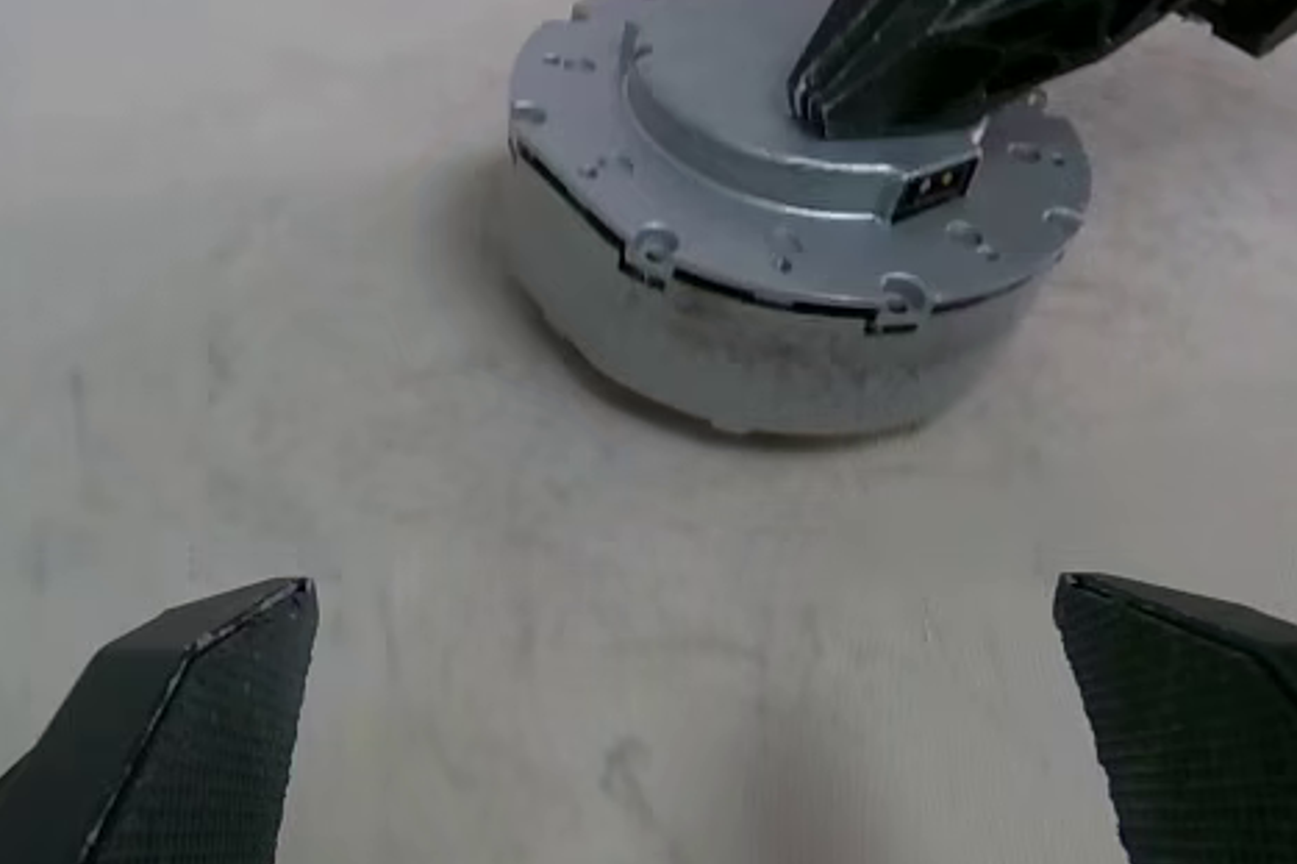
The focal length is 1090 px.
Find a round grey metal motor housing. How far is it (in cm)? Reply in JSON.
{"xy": [776, 279], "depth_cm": 14.8}
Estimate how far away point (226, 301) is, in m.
0.19
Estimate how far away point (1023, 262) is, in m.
0.16
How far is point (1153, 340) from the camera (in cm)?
20.6
